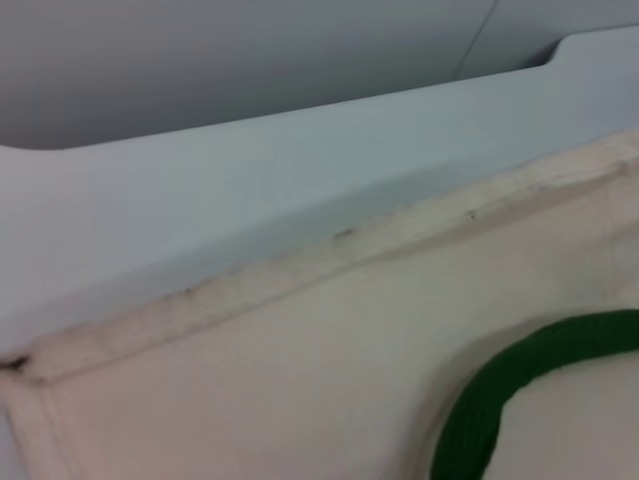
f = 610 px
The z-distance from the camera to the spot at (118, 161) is 285 mm.
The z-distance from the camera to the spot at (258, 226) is 292 mm.
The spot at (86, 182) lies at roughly 277 mm from the camera.
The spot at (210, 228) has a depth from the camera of 283 mm.
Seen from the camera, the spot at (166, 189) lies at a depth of 286 mm.
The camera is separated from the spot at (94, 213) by 272 mm.
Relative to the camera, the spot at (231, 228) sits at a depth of 286 mm.
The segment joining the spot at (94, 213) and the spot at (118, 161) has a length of 29 mm.
